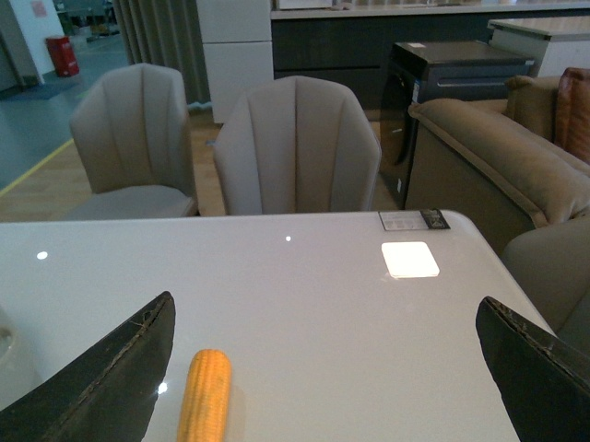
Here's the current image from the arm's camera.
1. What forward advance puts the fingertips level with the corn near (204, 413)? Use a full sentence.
The fingertips would draw level with the corn near (204, 413) after a forward move of 14.8 cm.
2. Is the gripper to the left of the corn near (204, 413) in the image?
nope
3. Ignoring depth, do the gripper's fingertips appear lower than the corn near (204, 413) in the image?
Nope.
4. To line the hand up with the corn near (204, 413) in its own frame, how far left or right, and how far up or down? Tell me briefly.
Move the gripper 10.1 cm left and 28.1 cm down.
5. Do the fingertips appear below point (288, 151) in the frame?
Yep.
